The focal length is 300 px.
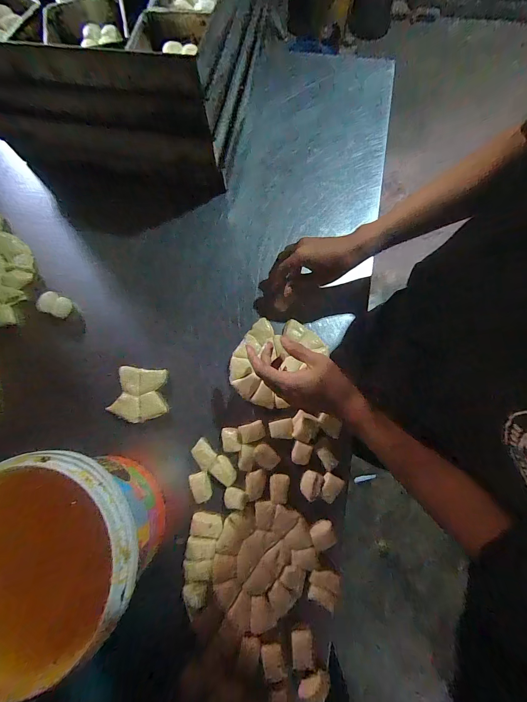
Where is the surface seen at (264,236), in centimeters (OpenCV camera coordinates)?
(0.1, -21.9, 57.0)

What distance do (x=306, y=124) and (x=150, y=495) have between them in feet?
2.497

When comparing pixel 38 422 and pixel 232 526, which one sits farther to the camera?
pixel 38 422

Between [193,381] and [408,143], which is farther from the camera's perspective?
[408,143]

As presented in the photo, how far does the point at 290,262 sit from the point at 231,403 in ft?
0.804

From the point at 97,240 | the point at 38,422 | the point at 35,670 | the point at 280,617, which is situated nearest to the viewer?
the point at 35,670

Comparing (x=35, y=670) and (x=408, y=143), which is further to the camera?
(x=408, y=143)

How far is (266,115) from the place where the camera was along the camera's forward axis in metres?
0.625

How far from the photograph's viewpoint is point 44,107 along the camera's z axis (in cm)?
47.8

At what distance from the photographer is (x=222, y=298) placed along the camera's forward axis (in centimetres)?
55.0

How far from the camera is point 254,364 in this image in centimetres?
40.2

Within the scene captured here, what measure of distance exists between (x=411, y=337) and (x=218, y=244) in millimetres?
382

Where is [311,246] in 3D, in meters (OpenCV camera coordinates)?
(0.071, -0.156, 0.444)

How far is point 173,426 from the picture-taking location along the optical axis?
49.3 cm

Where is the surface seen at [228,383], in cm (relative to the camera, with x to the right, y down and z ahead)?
(-6.0, 5.5, 50.7)

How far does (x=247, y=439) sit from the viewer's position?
0.475m

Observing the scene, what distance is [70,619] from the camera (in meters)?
0.360

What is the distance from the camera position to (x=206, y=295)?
555mm

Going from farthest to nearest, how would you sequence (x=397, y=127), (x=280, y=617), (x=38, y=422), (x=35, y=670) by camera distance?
1. (x=397, y=127)
2. (x=38, y=422)
3. (x=280, y=617)
4. (x=35, y=670)

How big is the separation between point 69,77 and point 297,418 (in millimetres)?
604

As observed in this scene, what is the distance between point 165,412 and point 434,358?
1.435ft

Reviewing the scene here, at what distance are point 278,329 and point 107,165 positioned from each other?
1.490 feet

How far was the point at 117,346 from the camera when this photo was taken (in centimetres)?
52.8
